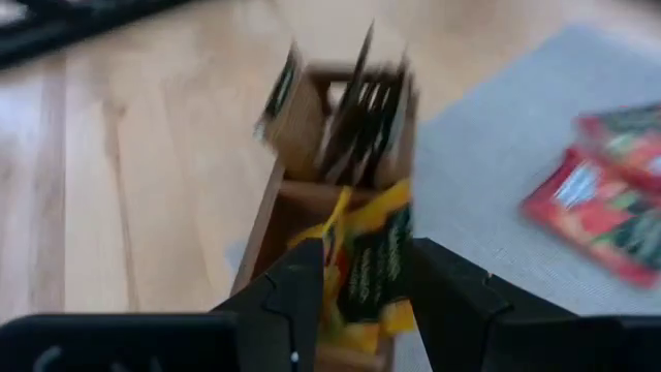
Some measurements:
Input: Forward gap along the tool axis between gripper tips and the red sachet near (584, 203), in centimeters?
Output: That'd be 9.0 cm.
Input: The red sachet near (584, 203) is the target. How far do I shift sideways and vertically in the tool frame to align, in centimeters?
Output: Move the gripper 14.3 cm right and 2.3 cm down.
